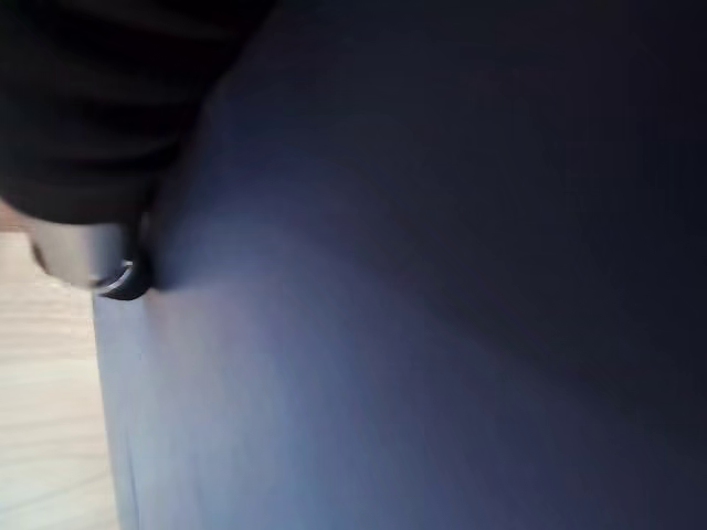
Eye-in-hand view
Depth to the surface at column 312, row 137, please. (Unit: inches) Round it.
3 in.

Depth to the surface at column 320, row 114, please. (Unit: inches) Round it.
3 in.

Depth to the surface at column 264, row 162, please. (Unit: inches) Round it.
4 in.

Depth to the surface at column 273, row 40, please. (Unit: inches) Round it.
3 in.

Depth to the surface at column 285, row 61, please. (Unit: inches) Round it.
3 in.

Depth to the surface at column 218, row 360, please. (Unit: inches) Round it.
5 in.

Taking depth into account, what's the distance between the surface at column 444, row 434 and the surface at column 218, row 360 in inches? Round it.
4 in.

